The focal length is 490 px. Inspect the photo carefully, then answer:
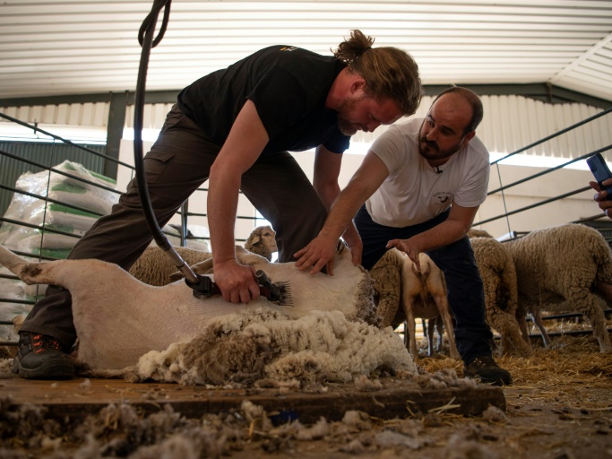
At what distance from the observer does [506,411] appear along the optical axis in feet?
5.18

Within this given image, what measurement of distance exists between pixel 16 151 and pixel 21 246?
7388 millimetres

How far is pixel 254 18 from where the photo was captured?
309 inches

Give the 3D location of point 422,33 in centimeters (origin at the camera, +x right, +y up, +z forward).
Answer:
(207, 347, 869)

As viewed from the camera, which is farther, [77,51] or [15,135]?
[15,135]

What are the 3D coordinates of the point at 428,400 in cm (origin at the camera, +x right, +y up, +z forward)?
(36, -50, 144)

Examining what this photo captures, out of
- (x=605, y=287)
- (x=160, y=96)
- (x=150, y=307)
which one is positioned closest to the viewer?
(x=150, y=307)

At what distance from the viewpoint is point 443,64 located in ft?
32.4

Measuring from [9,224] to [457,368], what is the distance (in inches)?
222

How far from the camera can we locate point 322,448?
111cm

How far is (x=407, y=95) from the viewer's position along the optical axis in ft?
6.67

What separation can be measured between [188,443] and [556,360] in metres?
3.45

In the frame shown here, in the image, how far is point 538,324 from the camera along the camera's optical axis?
18.1 ft

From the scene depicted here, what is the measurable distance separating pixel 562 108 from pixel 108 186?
10274 mm

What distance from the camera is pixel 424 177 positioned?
2814 millimetres

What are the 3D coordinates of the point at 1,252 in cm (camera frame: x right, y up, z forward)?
(-133, -10, 213)

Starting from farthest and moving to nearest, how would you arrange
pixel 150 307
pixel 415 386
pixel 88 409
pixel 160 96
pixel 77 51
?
1. pixel 160 96
2. pixel 77 51
3. pixel 150 307
4. pixel 415 386
5. pixel 88 409

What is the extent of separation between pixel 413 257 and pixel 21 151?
1207cm

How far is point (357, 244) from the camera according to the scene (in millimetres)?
2522

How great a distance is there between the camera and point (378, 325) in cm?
218

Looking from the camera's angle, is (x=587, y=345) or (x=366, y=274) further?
(x=587, y=345)

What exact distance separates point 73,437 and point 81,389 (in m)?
0.40

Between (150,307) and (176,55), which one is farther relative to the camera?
(176,55)
